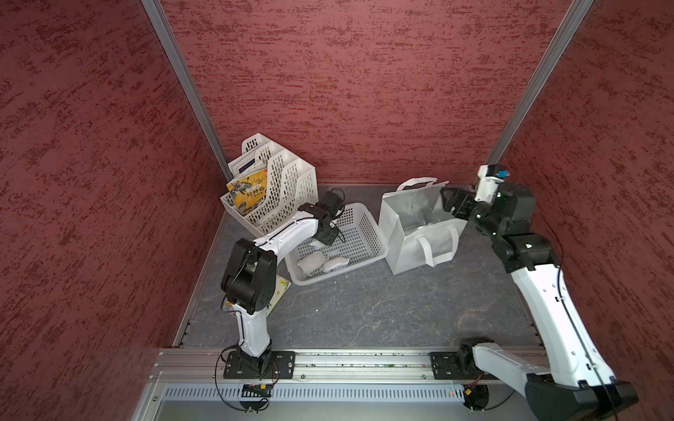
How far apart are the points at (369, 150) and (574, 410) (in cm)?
95.1
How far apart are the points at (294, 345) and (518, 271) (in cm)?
65.4
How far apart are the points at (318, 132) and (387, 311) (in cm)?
73.0
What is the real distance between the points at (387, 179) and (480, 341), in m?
0.79
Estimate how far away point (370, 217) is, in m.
0.98
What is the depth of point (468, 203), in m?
0.61
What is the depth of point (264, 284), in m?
0.49
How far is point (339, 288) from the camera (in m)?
0.91
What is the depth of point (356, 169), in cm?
120.0
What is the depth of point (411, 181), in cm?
78.9
